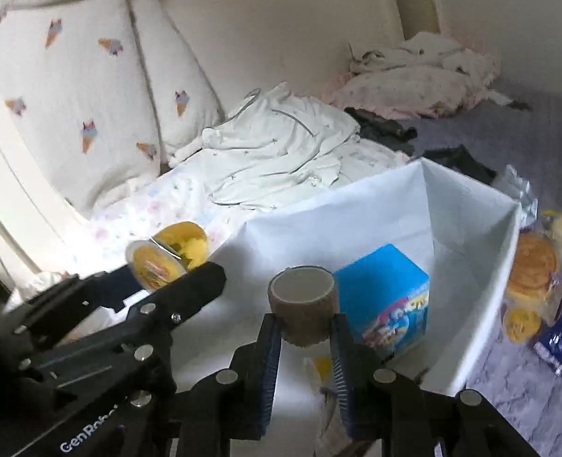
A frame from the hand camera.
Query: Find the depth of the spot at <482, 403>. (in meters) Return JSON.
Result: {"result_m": 0.054}
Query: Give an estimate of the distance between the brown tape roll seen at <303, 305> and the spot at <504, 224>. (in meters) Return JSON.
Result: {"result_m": 0.170}
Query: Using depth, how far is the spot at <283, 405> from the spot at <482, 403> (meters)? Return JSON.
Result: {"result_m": 0.237}
